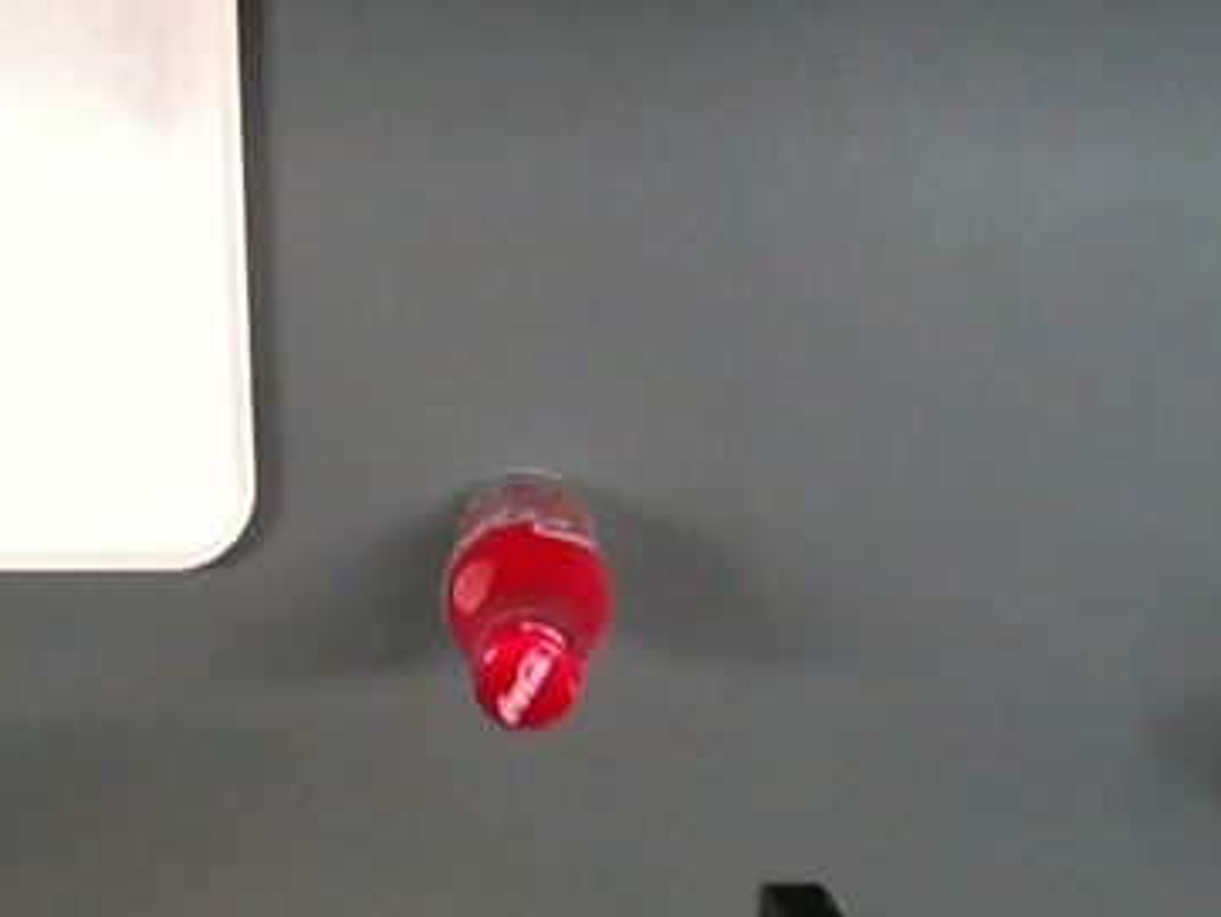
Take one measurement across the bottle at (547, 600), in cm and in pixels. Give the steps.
Actual size ≈ 4.9 cm
Edges: (444, 600), (607, 600)
Size in the image = 607 - 444 = 163 px
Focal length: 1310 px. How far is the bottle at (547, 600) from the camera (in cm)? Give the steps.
Distance from the camera = focal length * actual size / size in the image = 1310 * 4.9 / 163 = 39.4 cm
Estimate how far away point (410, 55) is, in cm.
49.0
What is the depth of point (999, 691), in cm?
52.0
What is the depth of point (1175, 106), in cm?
48.2
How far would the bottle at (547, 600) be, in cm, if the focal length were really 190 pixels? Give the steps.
Distance from the camera = focal length * actual size / size in the image = 190 * 4.9 / 163 = 5.7 cm
